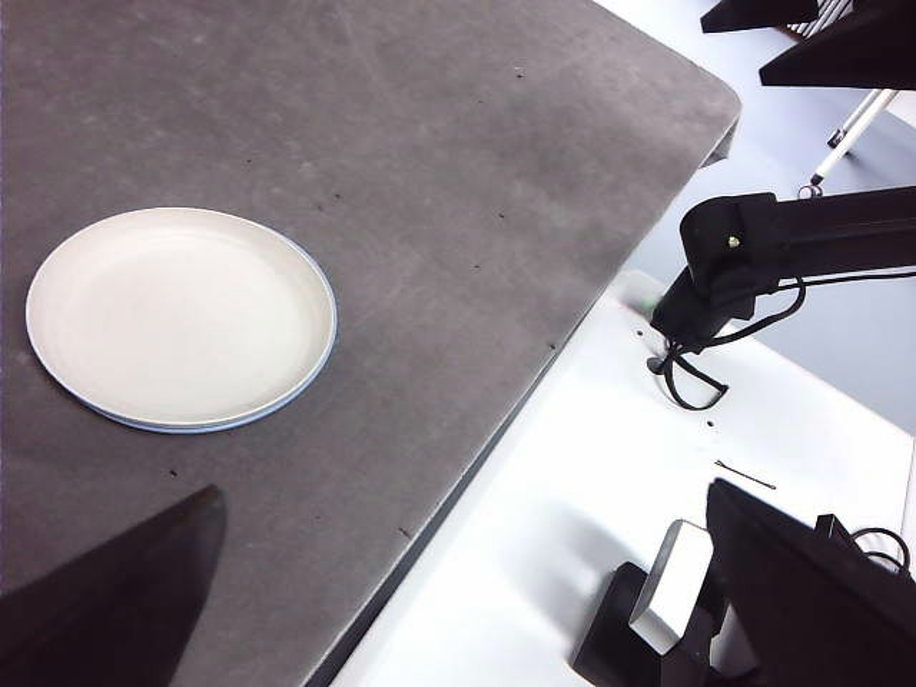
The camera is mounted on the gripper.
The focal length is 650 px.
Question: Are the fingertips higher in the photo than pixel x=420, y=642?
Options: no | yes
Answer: yes

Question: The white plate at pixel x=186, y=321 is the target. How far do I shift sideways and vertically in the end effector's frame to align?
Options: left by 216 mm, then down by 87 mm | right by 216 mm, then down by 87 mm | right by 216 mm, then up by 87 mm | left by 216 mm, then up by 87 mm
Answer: left by 216 mm, then down by 87 mm

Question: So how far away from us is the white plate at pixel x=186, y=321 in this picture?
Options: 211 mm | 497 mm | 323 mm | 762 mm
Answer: 497 mm

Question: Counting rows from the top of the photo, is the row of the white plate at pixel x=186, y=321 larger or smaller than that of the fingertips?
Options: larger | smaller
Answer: smaller

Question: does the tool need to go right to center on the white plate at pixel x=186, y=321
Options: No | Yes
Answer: No

